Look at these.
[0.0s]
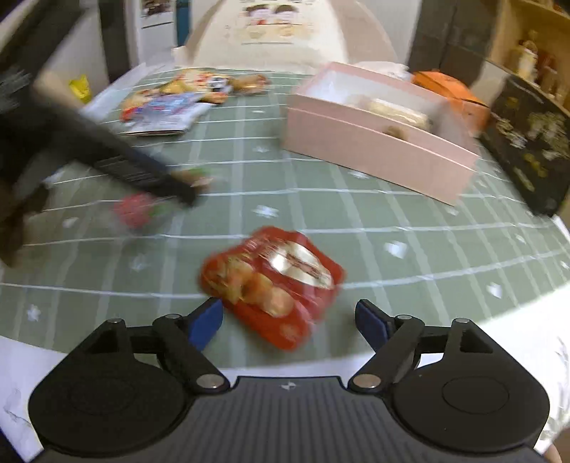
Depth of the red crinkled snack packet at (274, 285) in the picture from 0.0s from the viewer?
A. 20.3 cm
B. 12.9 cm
B
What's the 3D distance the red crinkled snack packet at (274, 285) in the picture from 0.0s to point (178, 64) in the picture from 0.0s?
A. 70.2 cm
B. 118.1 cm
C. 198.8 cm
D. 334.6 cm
A
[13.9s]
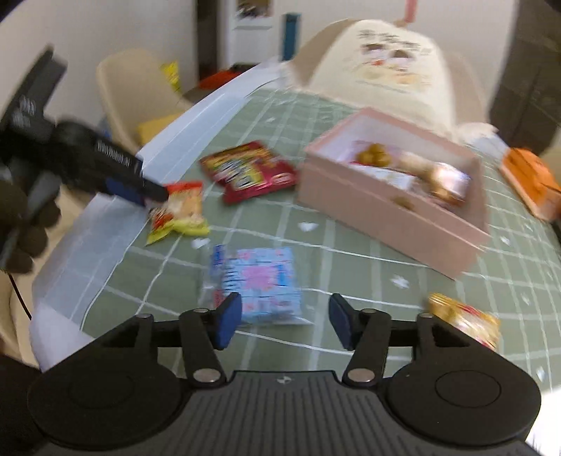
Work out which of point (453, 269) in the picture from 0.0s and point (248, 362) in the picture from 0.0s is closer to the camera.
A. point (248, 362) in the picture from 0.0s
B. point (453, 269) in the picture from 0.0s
A
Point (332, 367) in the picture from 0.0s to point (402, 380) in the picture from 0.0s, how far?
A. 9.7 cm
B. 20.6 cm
A
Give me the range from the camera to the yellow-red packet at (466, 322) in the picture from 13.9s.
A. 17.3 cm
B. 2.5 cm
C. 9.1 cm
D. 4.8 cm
A
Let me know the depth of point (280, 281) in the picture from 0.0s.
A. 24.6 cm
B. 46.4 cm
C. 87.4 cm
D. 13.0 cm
D
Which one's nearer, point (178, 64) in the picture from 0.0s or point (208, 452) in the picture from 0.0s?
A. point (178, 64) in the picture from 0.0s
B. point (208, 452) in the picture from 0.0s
B
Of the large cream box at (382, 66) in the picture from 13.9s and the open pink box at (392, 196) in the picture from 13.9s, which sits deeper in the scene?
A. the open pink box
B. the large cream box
B
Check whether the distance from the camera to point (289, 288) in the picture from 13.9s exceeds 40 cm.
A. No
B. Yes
A
